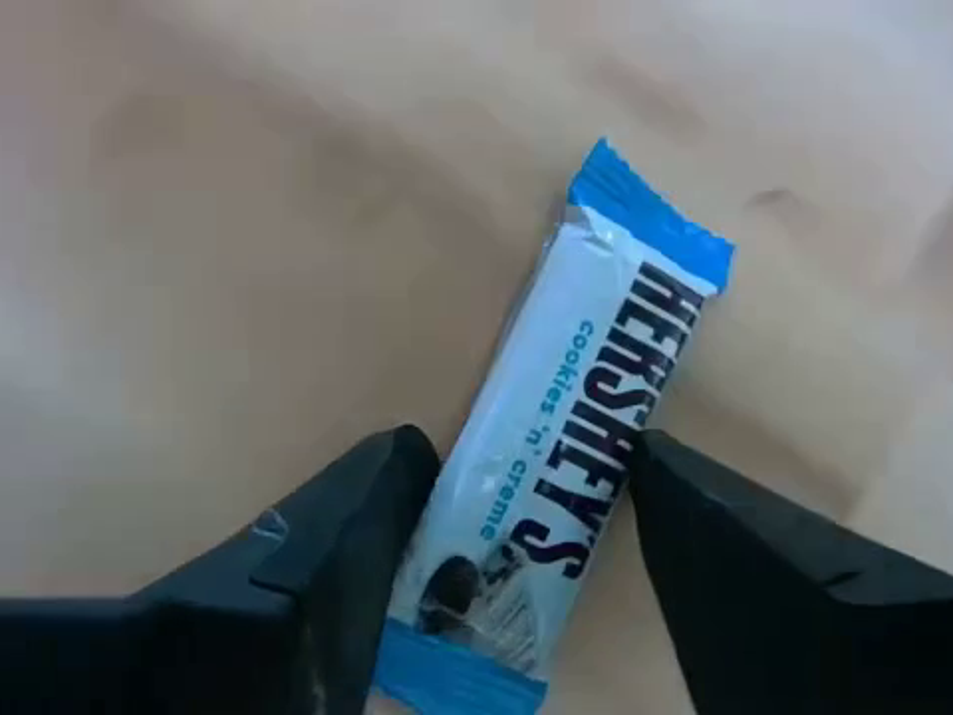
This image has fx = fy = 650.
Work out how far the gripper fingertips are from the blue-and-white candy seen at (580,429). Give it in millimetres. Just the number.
17
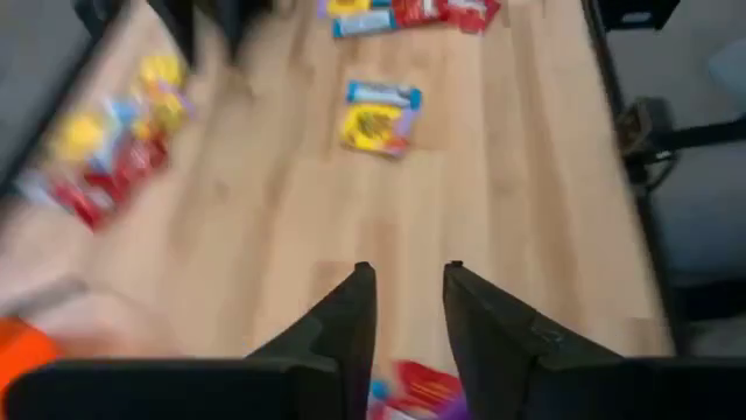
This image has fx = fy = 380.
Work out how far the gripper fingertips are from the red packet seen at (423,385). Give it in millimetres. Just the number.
247
